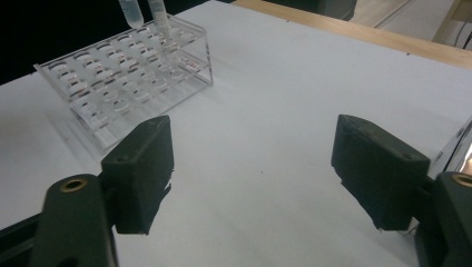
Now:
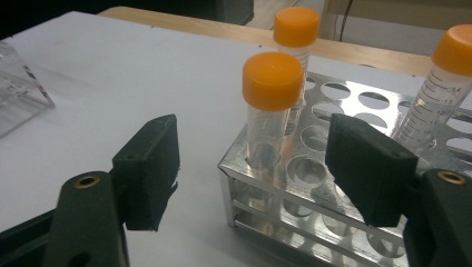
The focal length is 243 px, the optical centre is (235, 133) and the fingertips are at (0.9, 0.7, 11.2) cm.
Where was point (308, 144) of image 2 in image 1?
out of view
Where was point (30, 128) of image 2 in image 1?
[196, 101]
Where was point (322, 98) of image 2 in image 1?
out of view
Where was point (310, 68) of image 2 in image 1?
out of view
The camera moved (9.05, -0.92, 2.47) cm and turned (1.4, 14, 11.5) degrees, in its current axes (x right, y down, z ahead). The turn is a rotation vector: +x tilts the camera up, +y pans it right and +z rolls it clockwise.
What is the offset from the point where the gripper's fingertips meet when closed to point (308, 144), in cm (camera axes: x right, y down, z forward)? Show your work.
In image 1: out of view, so can't triangulate
Depth by eye ≈ 12.8 cm
Right of the camera = (x − centre x) × depth / focal length = (308 − 235) × 12.8 / 243 = 3.8 cm
Down from the camera = (y − centre y) × depth / focal length = (144 − 133) × 12.8 / 243 = 0.6 cm
Offset = (right, down, depth) − fingertips = (3.8, 0.6, 12.8) − (0.9, 0.7, 11.2) = (2.9, -0.1, 1.6) cm
Is that point where the fingertips would close? no
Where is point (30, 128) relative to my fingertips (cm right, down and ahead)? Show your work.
In image 1: (196, 101)
Lens distortion: small
With the camera's turn undone = (196, 101) rotated by (-1.4, -14, -11.5) degrees = (126, 120)
Parallax in x = 126 − 30 = 96 px
Pixels from centre = 126 − 235 = -109 px
Depth = (focal length × move right − pixels from centre × move ahead) / parallax = (243 × 9.05 − (-109) × 2.47) / 96 = (2199.15 − (-269.23)) / 96 = 2468.38 / 96 = 25.7 cm
Right of the camera ≈ -21.9 cm
Down from the camera ≈ -0.5 cm
Offset = (right, down, depth) − fingertips = (-21.9, -0.5, 25.7) − (0.9, 0.7, 11.2) = (-22.8, -1.2, 14.5) cm
Is that point where the fingertips would close? no
